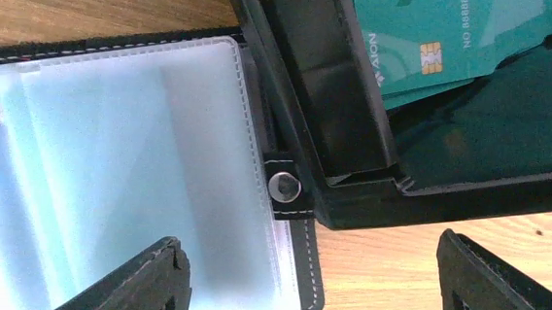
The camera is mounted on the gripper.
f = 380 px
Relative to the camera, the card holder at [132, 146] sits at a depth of 3.9 inches.
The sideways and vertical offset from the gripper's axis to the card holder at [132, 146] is 1.9 inches left and 0.9 inches up.
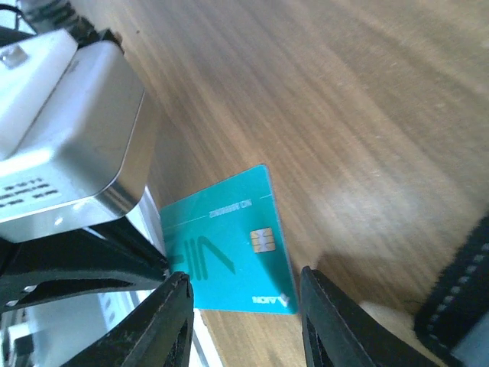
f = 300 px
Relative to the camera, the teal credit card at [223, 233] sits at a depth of 5.1 inches.
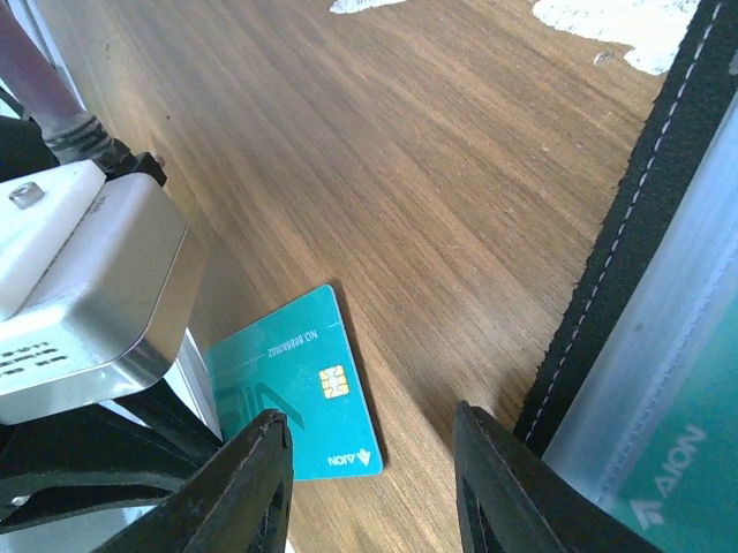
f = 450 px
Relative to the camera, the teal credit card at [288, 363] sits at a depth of 5.8 inches.
